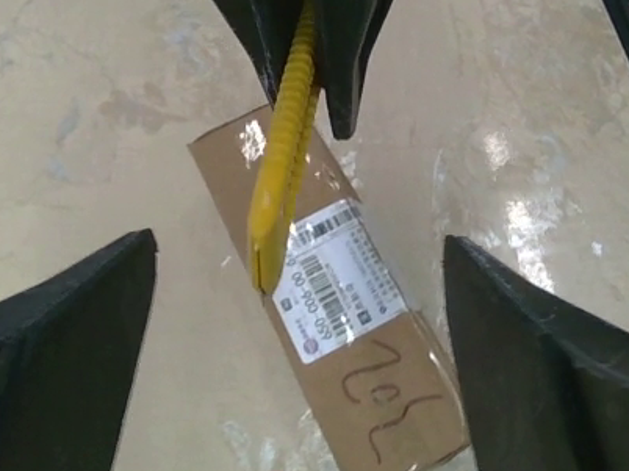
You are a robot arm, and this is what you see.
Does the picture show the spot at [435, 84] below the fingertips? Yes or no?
no
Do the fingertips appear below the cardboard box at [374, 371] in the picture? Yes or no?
no
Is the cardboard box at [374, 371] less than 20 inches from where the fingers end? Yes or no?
yes
